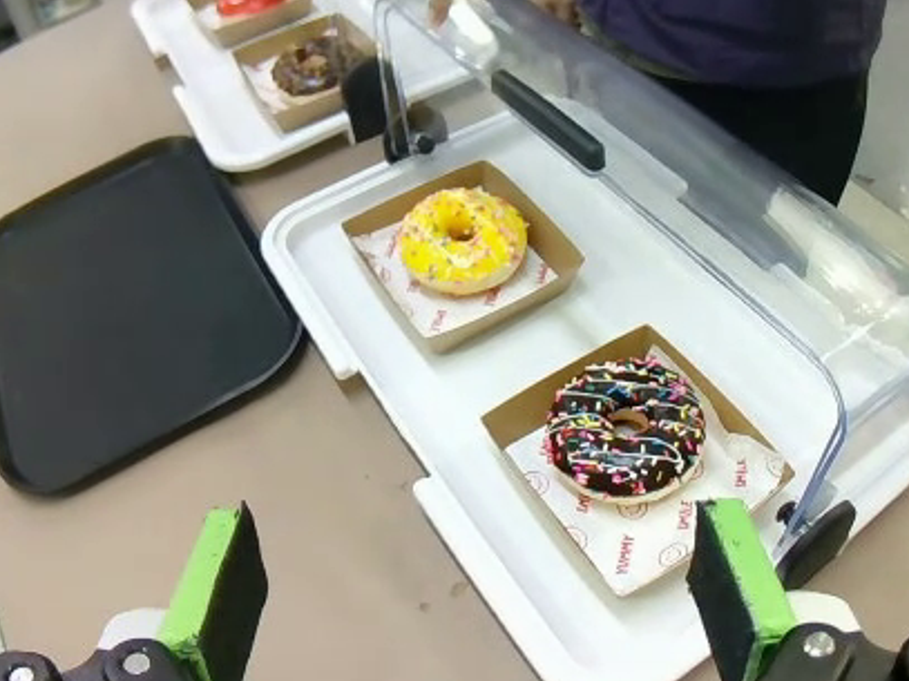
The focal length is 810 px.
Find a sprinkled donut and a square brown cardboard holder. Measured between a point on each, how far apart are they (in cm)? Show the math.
Sprinkled donut: at (628, 423), depth ≈ 45.9 cm
Square brown cardboard holder: at (550, 240), depth ≈ 58.8 cm
Offset across the image ≈ 11.8 cm
Depth offset = 58.8 - 45.9 = 12.9 cm
Total distance = sqrt(offset across the image^2 + depth offset^2) = sqrt(11.8^2 + 12.9^2) = 17.5 cm
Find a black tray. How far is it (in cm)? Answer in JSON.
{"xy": [132, 315], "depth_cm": 59.2}
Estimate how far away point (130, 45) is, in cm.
89.3
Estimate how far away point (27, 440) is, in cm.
51.2
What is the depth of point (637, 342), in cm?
51.5
